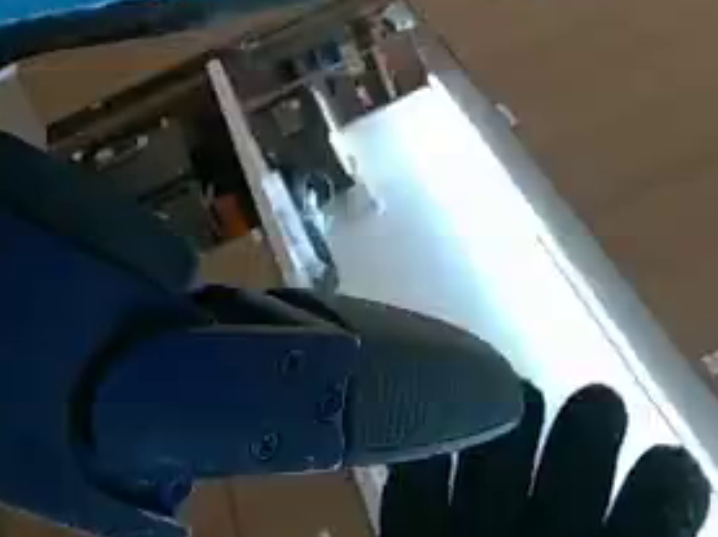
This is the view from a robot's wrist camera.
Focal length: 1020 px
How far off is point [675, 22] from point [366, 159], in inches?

They're about 43.5 inches apart.

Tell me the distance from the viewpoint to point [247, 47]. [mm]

Point [247, 47] sits about 4042 millimetres away.

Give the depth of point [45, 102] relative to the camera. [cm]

Around 376.6 centimetres.

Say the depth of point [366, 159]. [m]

Approximately 3.390 metres.

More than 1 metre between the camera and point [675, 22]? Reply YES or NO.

YES

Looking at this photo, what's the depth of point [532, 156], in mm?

2624 millimetres from the camera.

